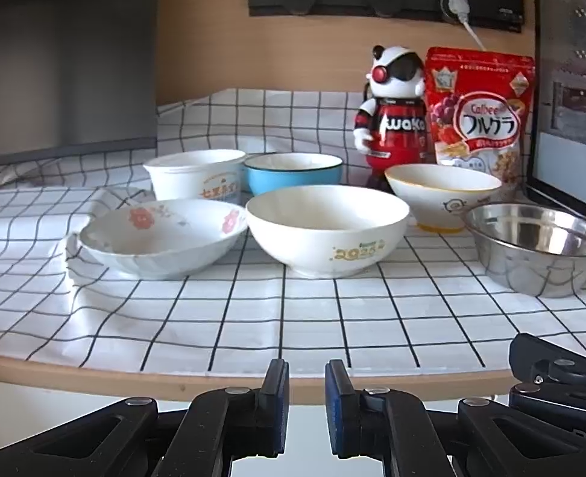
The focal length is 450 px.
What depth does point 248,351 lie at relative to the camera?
0.32m

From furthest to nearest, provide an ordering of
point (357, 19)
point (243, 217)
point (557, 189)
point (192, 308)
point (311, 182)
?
point (357, 19), point (557, 189), point (311, 182), point (243, 217), point (192, 308)

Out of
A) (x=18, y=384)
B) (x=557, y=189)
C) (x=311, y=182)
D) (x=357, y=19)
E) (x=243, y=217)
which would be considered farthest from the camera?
(x=357, y=19)

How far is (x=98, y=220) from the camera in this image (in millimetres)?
496

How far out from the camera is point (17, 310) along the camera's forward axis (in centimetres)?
37.2

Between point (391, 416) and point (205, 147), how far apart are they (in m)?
0.72

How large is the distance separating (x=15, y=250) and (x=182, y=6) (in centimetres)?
50.7

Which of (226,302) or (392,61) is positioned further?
(392,61)

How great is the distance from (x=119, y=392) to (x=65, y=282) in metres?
0.19

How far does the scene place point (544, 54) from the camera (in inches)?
24.96

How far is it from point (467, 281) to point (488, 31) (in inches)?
21.48

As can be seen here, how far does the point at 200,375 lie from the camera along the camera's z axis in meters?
0.29

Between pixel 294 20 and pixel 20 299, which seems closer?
pixel 20 299

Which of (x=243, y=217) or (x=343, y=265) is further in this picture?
(x=243, y=217)

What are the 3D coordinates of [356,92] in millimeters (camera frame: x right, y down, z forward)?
(110, -259, 767)

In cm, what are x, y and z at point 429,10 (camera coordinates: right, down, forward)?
(23.6, -40.4, 69.7)

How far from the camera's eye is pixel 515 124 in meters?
0.68

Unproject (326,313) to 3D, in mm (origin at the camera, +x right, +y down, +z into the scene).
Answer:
(28, 62, 370)

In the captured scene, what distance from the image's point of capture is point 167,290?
41.4cm

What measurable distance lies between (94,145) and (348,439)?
27.50 inches

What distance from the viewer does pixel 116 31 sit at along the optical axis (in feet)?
2.08

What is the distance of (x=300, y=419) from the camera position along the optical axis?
0.930ft

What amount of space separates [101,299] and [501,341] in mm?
344
